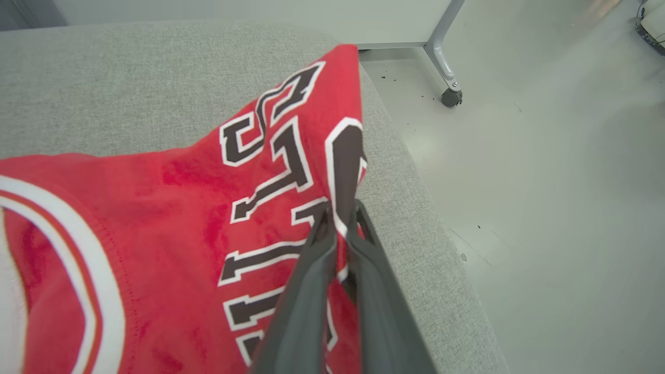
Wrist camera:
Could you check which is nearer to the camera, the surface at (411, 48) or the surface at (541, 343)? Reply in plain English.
Should be the surface at (541, 343).
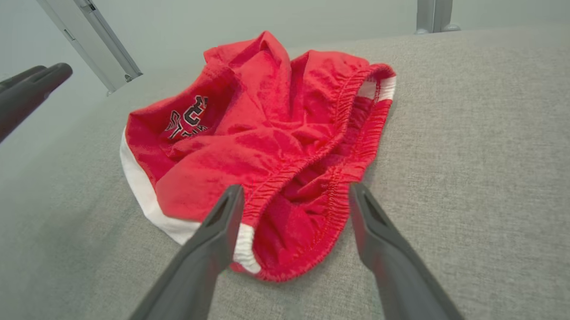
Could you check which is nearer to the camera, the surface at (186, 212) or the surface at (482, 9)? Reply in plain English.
Should be the surface at (186, 212).
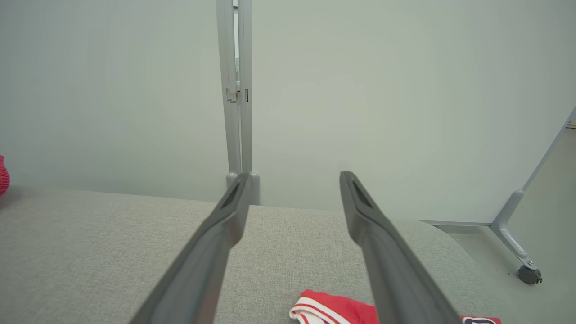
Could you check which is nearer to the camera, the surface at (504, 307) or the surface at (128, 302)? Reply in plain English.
Should be the surface at (128, 302).
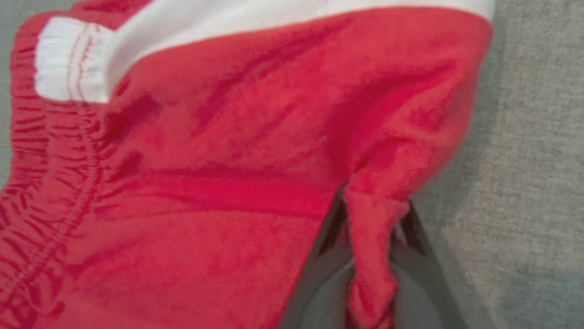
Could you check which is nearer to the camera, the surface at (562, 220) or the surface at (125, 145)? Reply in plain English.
Should be the surface at (562, 220).
